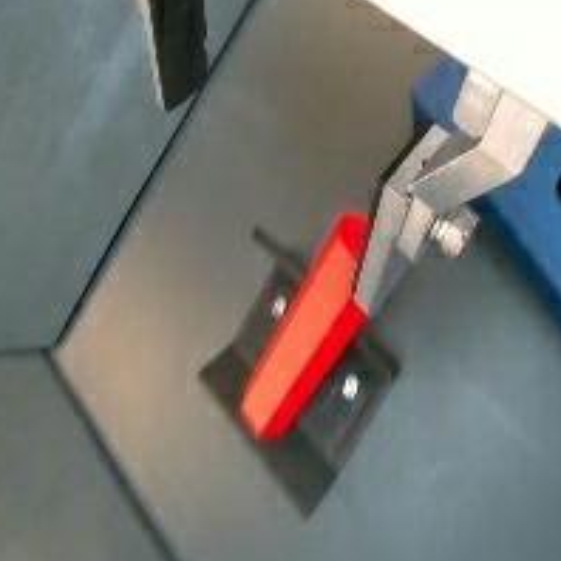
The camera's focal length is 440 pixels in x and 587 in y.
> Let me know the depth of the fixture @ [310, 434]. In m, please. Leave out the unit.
0.36
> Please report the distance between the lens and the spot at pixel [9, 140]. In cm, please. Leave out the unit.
39
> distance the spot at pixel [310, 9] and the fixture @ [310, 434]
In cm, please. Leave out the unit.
29
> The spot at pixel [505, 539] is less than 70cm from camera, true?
yes
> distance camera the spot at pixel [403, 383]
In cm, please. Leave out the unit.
35
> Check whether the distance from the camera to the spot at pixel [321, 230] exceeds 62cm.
no
